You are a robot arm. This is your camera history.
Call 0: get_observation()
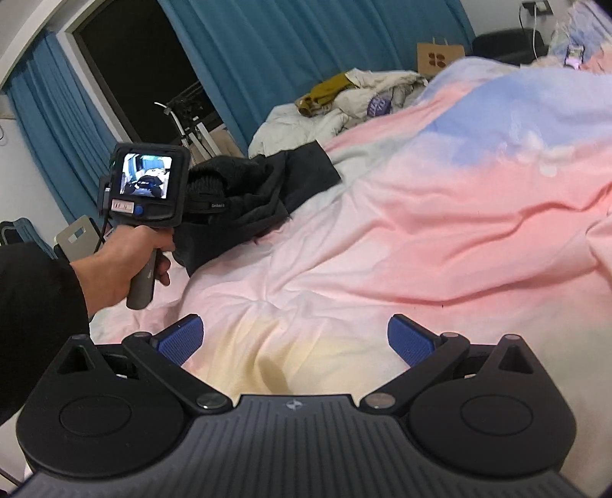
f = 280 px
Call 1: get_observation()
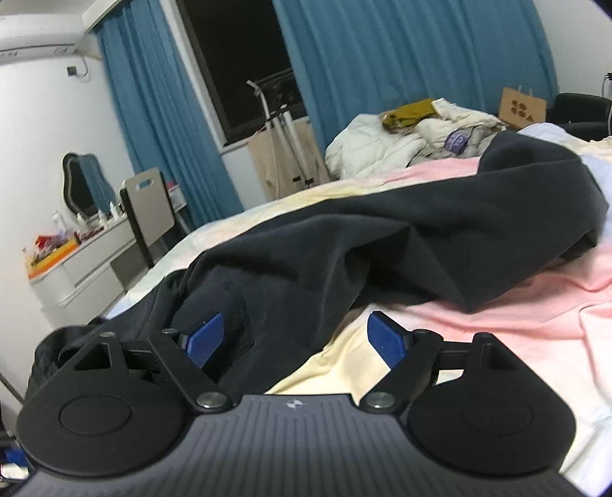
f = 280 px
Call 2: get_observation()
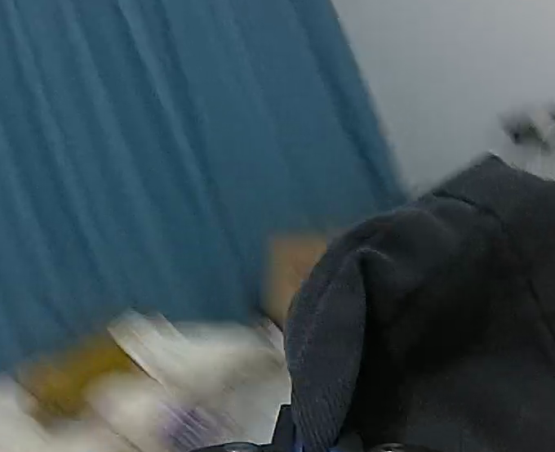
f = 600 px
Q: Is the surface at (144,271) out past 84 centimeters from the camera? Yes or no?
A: Yes
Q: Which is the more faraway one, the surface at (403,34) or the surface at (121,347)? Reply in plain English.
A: The surface at (403,34), it's more distant.
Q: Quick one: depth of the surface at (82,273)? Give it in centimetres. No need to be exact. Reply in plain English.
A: 169 centimeters from the camera.
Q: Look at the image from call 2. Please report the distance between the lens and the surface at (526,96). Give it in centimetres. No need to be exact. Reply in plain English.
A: 152 centimeters.
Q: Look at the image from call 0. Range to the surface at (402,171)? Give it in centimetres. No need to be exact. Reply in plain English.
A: Roughly 31 centimeters.
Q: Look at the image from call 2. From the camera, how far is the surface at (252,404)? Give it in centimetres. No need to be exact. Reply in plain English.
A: Looks like 129 centimeters.
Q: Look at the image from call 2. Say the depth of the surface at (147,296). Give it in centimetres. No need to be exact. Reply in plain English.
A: Its depth is about 175 centimeters.
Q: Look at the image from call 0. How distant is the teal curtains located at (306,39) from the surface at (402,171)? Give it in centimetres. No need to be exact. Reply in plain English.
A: Roughly 152 centimeters in a straight line.
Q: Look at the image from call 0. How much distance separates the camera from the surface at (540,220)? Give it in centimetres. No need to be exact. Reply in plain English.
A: Somewhere near 19 centimeters.
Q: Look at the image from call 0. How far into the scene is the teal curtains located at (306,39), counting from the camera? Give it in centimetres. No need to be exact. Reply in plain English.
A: Estimated at 133 centimeters.
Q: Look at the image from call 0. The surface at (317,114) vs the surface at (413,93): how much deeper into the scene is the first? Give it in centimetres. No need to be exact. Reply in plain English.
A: Around 23 centimeters deeper.
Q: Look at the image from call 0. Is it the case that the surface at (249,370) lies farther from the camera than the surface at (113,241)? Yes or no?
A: No
